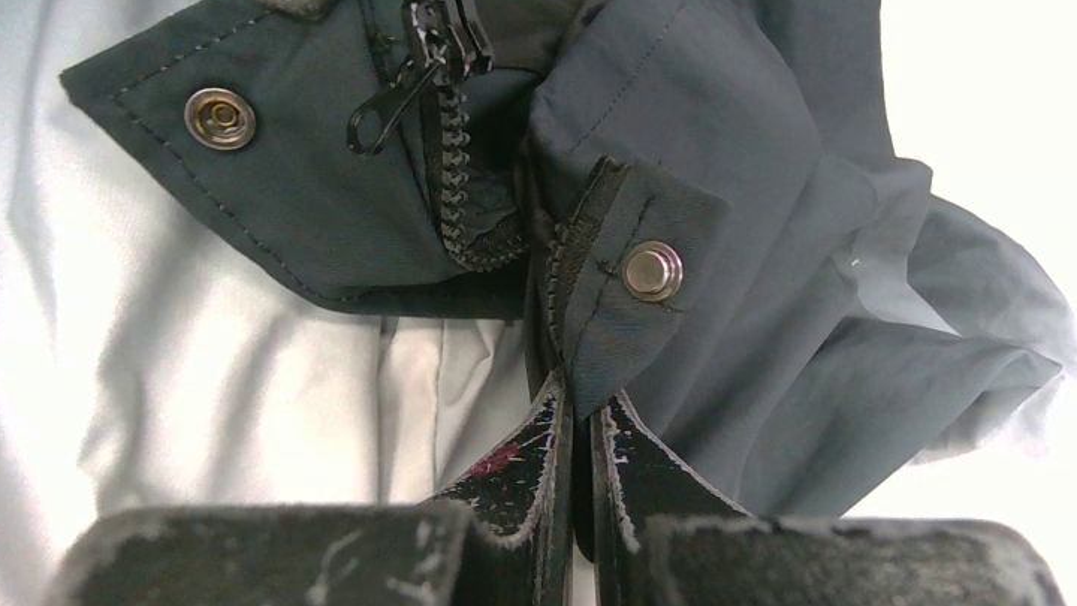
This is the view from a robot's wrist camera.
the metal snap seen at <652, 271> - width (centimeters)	1.0
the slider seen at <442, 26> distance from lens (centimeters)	9.1
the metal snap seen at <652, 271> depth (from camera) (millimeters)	110
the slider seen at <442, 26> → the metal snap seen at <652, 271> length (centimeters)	5.0
